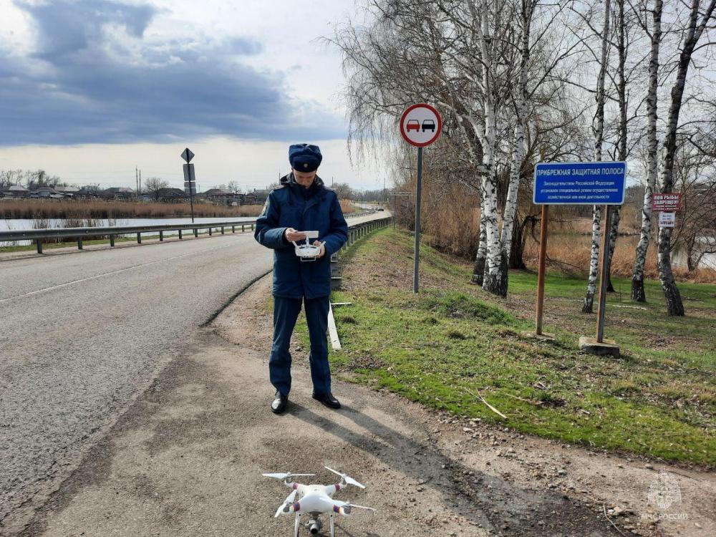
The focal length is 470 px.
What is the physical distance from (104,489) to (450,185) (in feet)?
55.4

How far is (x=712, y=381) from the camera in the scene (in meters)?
5.38

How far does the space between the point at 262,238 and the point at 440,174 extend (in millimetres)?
14272

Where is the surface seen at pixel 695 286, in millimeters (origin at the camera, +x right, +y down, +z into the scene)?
(16757, 871, 23266)

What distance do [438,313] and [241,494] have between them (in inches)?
211

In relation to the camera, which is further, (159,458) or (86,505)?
(159,458)

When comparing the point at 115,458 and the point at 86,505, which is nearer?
the point at 86,505

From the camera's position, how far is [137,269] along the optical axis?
12211 millimetres

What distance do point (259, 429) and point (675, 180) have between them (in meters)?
32.1

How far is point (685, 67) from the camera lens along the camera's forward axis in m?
12.7

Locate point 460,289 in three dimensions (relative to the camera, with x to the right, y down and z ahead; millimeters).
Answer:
(2923, 601, 13336)

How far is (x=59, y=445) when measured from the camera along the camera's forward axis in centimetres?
330

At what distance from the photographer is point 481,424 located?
149 inches

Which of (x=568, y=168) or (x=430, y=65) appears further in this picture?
(x=430, y=65)

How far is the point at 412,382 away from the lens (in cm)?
454

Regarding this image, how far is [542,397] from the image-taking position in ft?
14.0

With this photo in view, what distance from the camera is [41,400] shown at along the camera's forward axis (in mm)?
4070

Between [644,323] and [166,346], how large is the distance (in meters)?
12.6

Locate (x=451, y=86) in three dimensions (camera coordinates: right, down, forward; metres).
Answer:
(2.69, -5.23, 13.52)

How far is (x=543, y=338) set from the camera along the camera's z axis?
21.7 feet

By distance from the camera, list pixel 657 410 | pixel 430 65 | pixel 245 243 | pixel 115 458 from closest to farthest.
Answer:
pixel 115 458, pixel 657 410, pixel 430 65, pixel 245 243

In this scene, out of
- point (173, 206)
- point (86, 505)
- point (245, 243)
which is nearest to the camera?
point (86, 505)

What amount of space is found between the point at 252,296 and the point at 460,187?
45.7 feet
